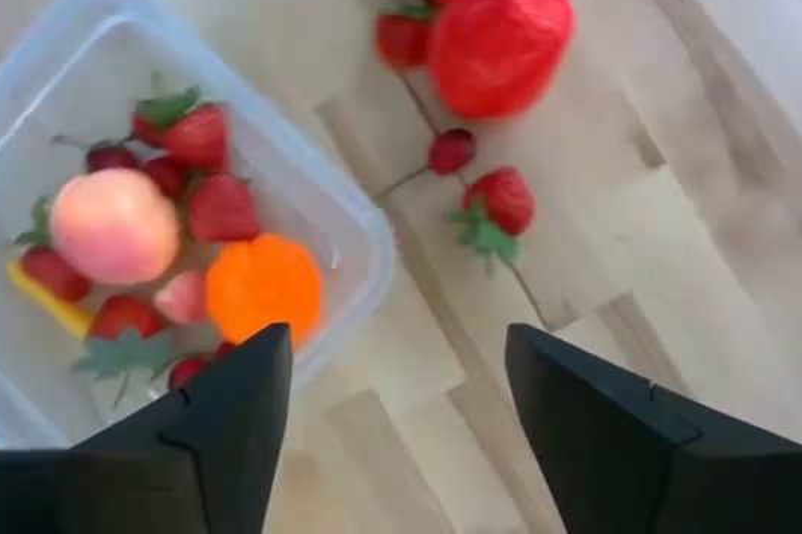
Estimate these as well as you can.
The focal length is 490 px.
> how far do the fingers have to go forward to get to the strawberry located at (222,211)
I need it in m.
0.117 m
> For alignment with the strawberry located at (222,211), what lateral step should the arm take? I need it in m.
0.075 m left
